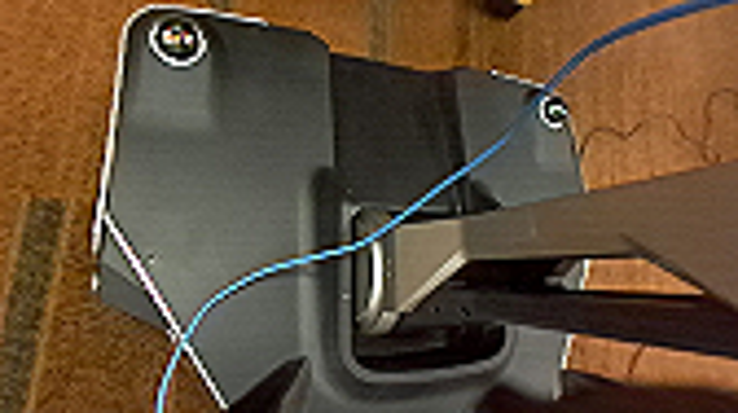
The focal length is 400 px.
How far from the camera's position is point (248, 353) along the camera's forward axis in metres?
0.37

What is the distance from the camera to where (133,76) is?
0.40m

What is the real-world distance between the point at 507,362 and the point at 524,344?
0.04 metres

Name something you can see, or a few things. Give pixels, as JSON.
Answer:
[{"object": "blue cable", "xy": [331, 252]}]

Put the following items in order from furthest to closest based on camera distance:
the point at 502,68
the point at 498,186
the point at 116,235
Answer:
the point at 502,68 → the point at 498,186 → the point at 116,235

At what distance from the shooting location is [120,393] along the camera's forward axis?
0.60 metres

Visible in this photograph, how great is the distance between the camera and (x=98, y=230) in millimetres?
361

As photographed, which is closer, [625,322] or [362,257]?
[625,322]

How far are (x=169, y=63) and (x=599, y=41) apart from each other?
1.280ft

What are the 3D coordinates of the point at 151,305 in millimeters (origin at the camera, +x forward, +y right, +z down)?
(382, -208, 95)

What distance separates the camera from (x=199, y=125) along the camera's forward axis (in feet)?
1.35

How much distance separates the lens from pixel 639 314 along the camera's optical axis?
0.19 metres

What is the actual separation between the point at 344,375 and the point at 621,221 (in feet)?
0.97

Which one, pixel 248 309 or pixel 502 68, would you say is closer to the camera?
pixel 248 309

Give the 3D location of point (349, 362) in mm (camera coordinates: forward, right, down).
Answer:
(377, -18, 148)

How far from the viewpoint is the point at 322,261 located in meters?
0.40

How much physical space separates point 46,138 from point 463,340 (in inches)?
26.69

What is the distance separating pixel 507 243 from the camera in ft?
0.82
